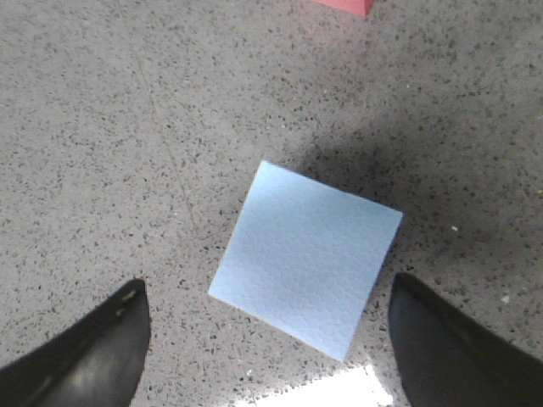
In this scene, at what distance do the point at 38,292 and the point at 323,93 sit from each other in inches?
8.30

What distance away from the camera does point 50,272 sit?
10.26 inches

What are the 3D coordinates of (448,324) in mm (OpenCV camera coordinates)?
(37, 27, 87)

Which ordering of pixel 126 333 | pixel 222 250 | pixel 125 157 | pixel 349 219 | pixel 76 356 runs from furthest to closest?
pixel 125 157, pixel 222 250, pixel 349 219, pixel 126 333, pixel 76 356

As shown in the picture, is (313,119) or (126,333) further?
(313,119)

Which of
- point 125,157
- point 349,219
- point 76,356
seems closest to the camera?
point 76,356

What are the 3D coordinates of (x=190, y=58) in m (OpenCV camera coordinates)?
(-0.048, -0.083, 0.256)

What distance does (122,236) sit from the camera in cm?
25.2

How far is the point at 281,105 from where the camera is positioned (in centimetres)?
23.8

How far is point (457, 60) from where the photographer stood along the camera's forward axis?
0.22m

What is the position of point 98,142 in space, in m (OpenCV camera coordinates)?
(-0.107, -0.032, 0.264)

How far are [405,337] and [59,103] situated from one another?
259mm

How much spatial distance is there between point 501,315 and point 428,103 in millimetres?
109

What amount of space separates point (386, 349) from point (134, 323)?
14.7 centimetres

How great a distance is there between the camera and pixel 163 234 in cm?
24.5

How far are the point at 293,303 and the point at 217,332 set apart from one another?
0.09 metres

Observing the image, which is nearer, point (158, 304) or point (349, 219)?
point (349, 219)

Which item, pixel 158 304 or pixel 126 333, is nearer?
pixel 126 333

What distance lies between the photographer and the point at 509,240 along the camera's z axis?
201 mm

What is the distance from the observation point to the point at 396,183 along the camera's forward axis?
0.712 ft

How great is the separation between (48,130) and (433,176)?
0.24m

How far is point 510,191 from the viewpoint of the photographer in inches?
8.02

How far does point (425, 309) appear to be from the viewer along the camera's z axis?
0.09 m
